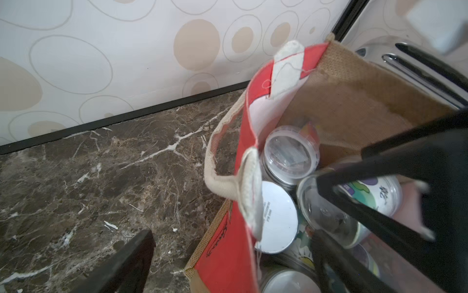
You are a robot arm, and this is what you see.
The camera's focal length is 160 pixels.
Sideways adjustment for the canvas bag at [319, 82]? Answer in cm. right: 9.7 cm
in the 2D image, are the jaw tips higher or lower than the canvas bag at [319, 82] lower
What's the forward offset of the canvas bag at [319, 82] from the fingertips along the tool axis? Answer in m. 0.130 m
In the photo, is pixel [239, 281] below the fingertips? yes
